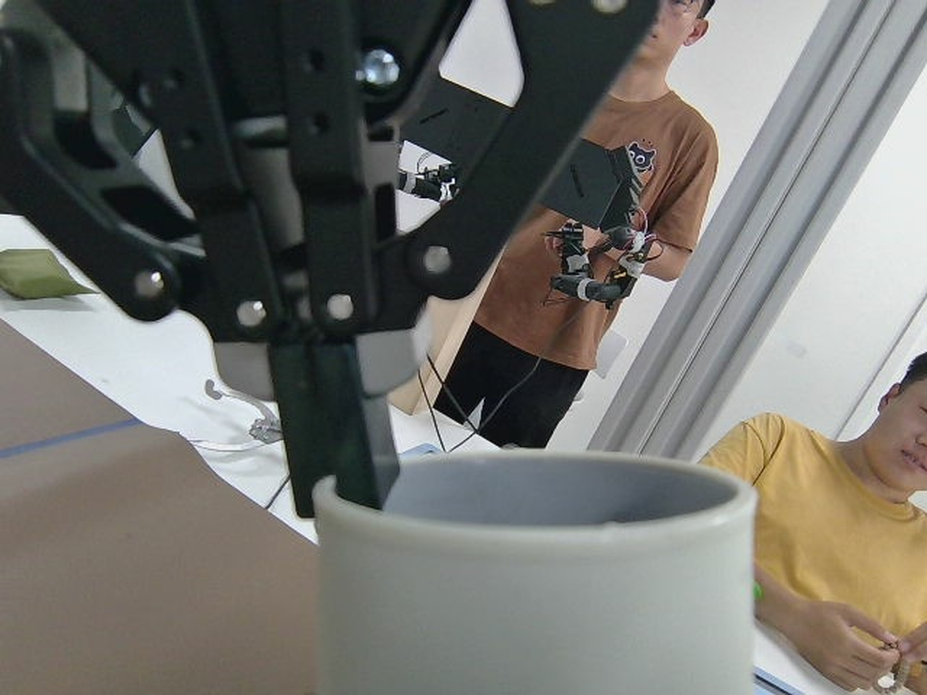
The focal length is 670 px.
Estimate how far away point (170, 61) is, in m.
0.10
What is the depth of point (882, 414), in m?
1.22
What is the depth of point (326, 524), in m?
0.11
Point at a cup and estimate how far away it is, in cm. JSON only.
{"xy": [510, 572], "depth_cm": 9.7}
